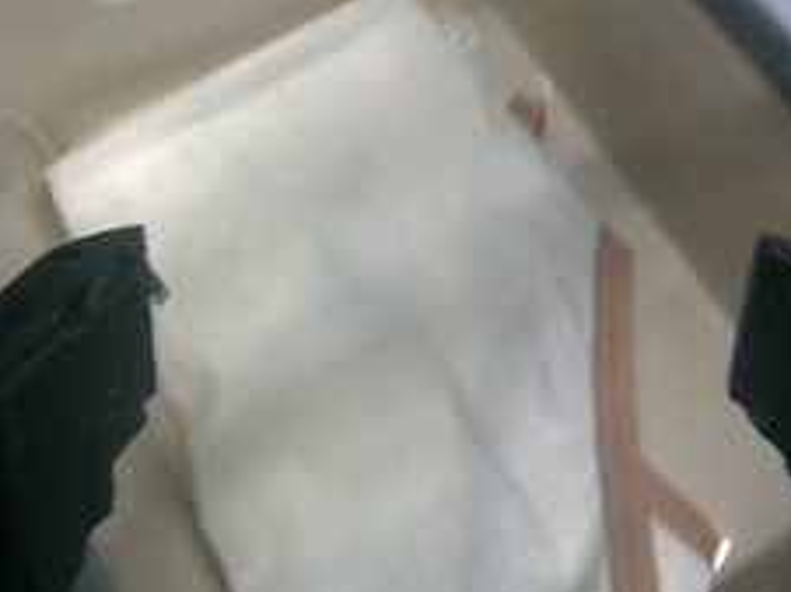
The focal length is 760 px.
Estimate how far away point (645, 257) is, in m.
0.250
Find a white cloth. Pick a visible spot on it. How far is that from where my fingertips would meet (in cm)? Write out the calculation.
Where the fingertips would meet: at (439, 299), depth ≈ 11.4 cm
White cloth: at (372, 232), depth ≈ 24.0 cm
Forward = object depth - fingertip depth = 24.0 - 11.4 = 12.6 cm
Right of the fingertips ≈ -1.0 cm
Down from the fingertips ≈ -1.3 cm
Total distance = √(forward² + right² + down²) = √(12.6² + (-1.0)² + (-1.3)²) = 12.7 cm
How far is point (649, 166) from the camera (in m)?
0.247
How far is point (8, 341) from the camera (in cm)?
7.1
